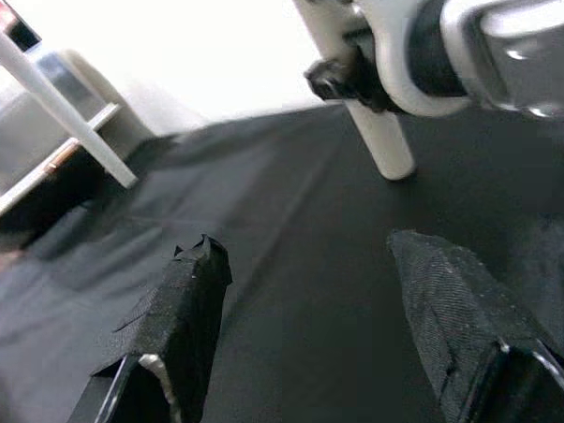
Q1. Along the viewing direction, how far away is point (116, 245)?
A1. About 57.9 centimeters

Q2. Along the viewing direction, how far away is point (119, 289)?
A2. About 48.2 centimeters

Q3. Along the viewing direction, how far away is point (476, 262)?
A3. About 7.5 centimeters

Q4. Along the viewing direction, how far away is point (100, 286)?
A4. About 51.0 centimeters

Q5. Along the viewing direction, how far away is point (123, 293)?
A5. About 46.9 centimeters

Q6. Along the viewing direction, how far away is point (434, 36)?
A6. About 16.8 centimeters

